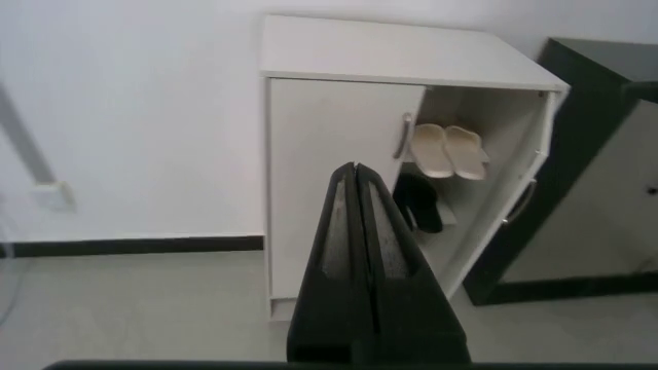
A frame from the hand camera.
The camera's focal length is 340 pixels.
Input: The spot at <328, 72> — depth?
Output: About 447mm
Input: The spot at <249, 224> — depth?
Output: About 1026mm
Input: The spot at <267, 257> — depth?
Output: About 680mm
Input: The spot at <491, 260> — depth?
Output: About 939mm
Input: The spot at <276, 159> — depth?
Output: About 529mm
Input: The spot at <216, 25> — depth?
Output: About 648mm
